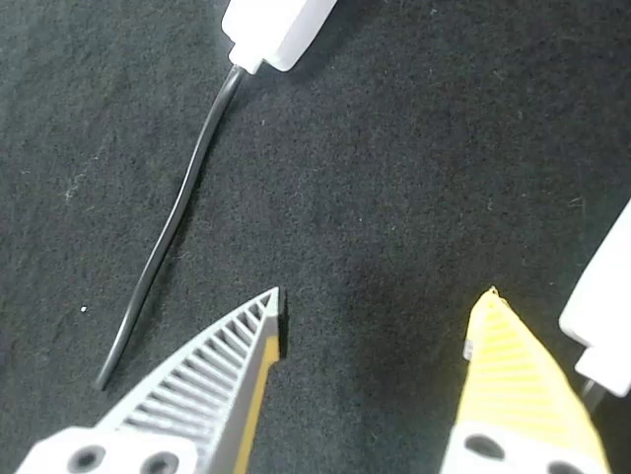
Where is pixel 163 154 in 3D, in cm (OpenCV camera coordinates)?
(-6.0, -3.2, 19.0)

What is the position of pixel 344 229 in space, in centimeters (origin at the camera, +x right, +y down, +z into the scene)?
(1.4, -0.1, 15.9)

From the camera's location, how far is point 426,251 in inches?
5.85

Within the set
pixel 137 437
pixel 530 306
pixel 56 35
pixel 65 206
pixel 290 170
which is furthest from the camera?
pixel 56 35

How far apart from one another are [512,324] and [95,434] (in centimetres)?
9.3

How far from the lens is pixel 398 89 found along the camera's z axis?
0.16m

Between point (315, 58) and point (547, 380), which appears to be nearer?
point (547, 380)

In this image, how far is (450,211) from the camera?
0.488 ft

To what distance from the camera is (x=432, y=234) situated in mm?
149

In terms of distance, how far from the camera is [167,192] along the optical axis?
185 millimetres

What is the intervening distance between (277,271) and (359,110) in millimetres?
67

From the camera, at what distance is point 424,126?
0.16 metres

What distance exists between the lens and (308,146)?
6.68 inches

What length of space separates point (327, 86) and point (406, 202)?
56 mm

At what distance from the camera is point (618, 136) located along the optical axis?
13.8 centimetres

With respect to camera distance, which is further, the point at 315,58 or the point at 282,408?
the point at 315,58

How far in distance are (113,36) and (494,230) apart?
19.0 cm

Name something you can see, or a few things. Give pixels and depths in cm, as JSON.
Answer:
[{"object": "socket", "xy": [277, 24], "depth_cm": 16.3}]
